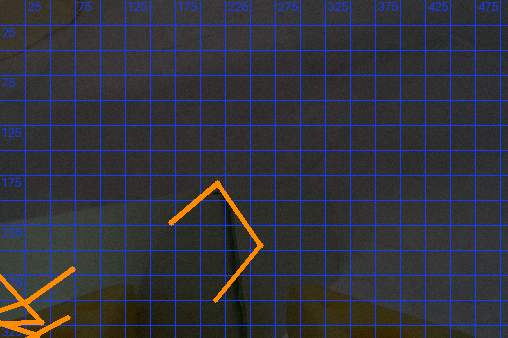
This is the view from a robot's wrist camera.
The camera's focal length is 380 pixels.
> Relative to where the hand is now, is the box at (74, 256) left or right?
Left
